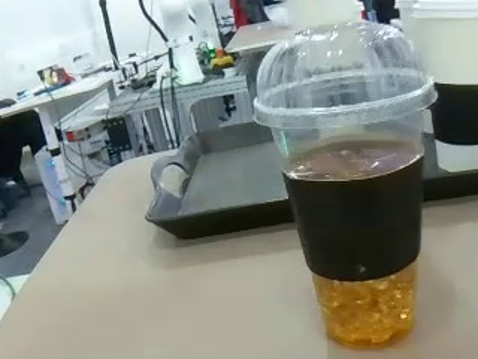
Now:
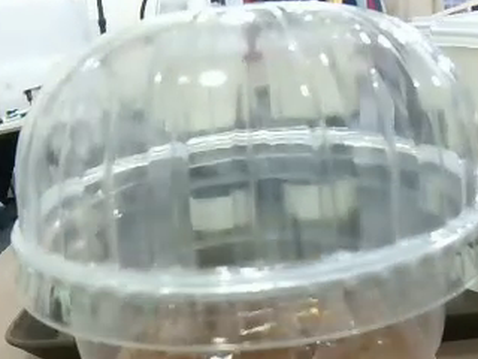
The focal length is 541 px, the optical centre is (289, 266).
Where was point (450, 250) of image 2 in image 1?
[423, 91]
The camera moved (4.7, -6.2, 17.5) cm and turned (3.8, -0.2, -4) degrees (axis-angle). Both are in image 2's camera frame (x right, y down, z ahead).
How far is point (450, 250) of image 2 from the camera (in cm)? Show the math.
Match in image 1: (423, 91)
Lens distortion: too large to triangulate
Estimated depth: about 8.1 cm
